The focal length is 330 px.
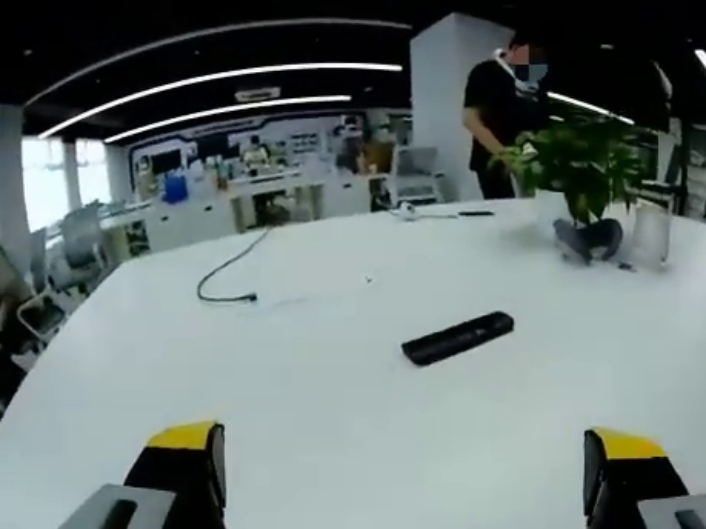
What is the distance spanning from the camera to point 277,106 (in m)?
4.863

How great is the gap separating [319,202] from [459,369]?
2.617 metres

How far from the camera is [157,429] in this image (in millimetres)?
262

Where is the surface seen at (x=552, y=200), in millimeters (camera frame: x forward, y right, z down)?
(638, 455, -151)

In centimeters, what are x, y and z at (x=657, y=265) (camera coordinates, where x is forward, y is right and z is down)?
(46.6, 63.8, 0.0)

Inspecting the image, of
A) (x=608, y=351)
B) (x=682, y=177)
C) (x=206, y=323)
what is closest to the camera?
(x=608, y=351)

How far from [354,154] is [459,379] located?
2.903m

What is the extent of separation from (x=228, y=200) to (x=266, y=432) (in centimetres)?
238.0

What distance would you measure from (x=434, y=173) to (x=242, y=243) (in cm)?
247.7

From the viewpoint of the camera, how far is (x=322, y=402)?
0.979 feet

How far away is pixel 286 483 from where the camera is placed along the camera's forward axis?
8.23 inches

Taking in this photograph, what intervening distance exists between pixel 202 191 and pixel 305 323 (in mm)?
2974

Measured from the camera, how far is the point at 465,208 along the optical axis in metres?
1.080

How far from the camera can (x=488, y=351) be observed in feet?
1.108

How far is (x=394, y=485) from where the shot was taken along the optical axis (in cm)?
20.0

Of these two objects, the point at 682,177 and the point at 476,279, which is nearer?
the point at 476,279

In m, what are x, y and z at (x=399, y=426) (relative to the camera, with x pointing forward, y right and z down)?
(0.257, 0.036, 0.141)

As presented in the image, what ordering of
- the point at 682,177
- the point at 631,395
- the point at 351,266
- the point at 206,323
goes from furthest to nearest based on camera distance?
the point at 682,177 → the point at 351,266 → the point at 206,323 → the point at 631,395

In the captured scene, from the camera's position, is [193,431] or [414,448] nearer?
[193,431]

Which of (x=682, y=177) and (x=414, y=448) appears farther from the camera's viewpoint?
(x=682, y=177)

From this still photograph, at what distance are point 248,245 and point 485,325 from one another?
698 mm

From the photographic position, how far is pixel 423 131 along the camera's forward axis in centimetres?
329.3

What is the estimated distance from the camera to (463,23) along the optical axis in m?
2.360
